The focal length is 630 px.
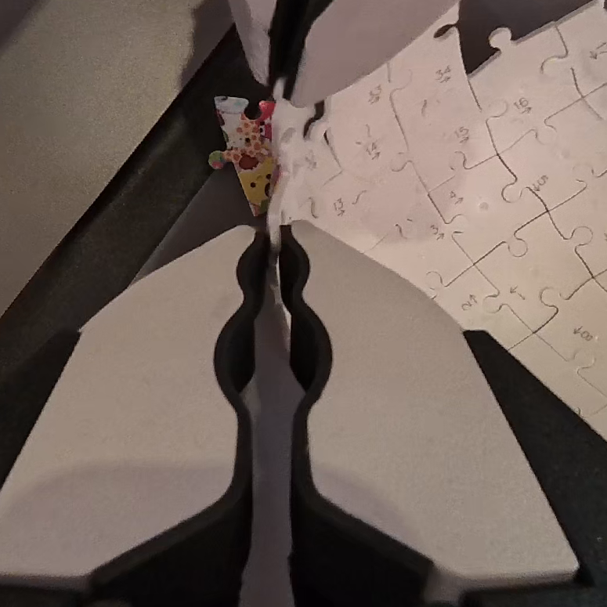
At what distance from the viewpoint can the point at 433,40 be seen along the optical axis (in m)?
0.163

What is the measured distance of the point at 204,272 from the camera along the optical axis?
0.355 feet

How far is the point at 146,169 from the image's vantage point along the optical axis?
0.194m

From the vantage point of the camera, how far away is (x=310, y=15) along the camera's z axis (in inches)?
4.58

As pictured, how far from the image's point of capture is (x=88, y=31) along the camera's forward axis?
0.193 meters

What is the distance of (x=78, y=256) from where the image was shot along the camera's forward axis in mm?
189

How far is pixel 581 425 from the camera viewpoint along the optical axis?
0.269 feet

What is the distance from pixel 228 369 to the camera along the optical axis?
0.309ft

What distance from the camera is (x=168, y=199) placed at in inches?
7.66
